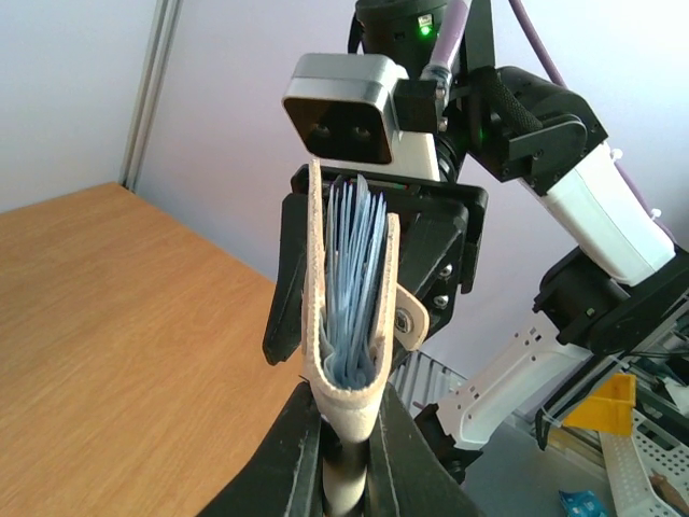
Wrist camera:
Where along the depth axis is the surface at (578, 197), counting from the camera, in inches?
Close to 12 in.
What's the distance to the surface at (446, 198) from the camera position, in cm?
I'd say 20 cm.
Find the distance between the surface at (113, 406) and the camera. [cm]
52 cm from the camera.
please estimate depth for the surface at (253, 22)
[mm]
Approximately 728 mm.
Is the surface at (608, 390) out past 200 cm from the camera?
No.
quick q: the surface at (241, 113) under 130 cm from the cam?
Yes.
